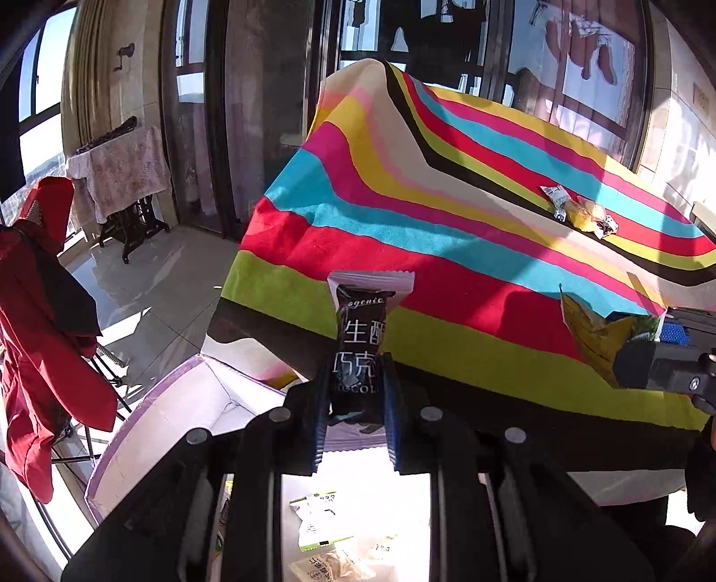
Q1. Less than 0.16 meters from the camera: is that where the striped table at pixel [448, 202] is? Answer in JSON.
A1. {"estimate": false}

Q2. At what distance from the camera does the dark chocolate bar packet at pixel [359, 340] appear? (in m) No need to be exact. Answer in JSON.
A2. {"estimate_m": 0.11}

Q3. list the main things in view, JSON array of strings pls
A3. ["striped cloth", "dark wrapped packet", "black gripper", "white box", "small wrapped packets", "red garment", "windows", "curtain"]

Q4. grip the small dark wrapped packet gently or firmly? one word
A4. Gently

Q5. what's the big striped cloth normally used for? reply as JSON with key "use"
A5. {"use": "covering a surface such as a table"}

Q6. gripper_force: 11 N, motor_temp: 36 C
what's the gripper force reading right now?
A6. 11 N

